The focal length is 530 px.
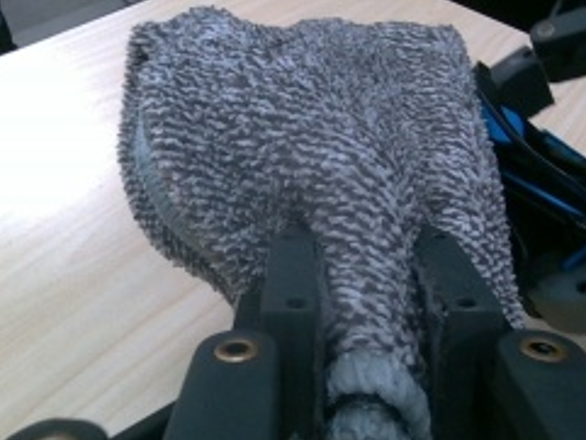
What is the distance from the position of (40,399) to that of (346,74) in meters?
0.173

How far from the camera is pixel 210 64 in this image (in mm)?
110

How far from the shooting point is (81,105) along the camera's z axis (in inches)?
12.95

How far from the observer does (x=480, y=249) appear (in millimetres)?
98

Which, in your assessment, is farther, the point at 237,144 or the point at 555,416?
the point at 237,144

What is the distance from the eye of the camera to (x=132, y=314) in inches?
9.23

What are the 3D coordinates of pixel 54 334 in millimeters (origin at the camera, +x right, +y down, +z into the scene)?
(-101, 49, 225)

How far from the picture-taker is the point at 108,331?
228mm

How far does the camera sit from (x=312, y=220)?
3.74 inches

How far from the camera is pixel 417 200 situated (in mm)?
103

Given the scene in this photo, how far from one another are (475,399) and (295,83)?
0.228 feet

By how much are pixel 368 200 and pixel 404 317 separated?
0.021 metres

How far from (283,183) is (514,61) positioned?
11.1 centimetres

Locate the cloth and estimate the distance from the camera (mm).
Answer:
[317,134], 98 mm

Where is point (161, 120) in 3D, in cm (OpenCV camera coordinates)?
(-2.4, -1.8, 9.9)

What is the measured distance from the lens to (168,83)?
0.338 ft

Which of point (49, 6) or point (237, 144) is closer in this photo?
point (237, 144)

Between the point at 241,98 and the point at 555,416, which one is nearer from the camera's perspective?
the point at 555,416
